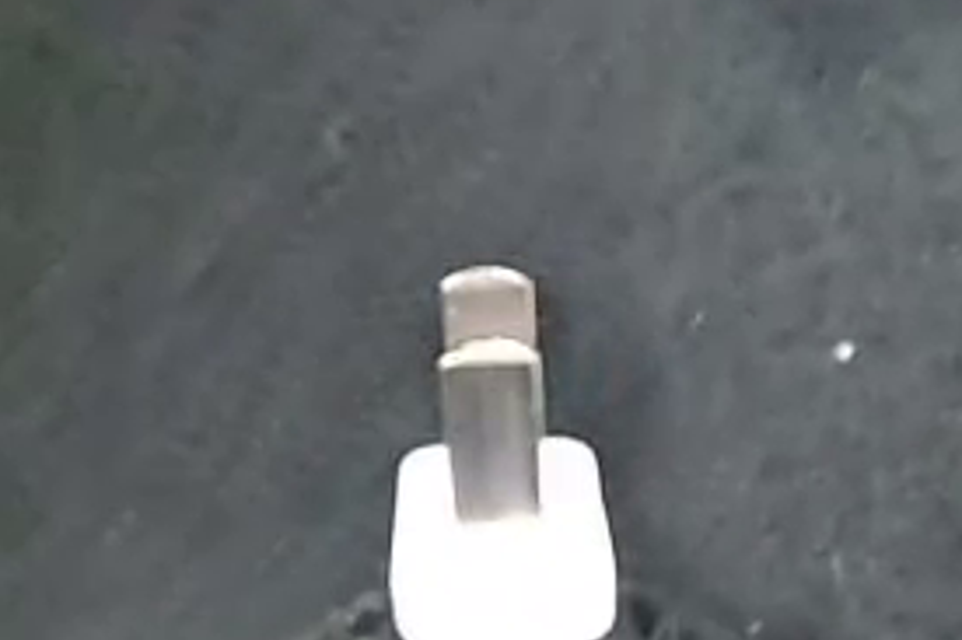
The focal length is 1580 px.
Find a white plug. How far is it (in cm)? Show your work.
Position in the image: (505, 561)
Edges: (393, 613), (613, 613)
Apparent span = 613 − 393 = 220 px
True span ≈ 1.5 cm
Distance = focal length × true span ÷ apparent span = 1580 × 1.5 ÷ 220 = 10.8 cm
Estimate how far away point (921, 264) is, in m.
0.122
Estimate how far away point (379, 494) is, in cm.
12.0
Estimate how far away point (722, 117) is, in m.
0.117
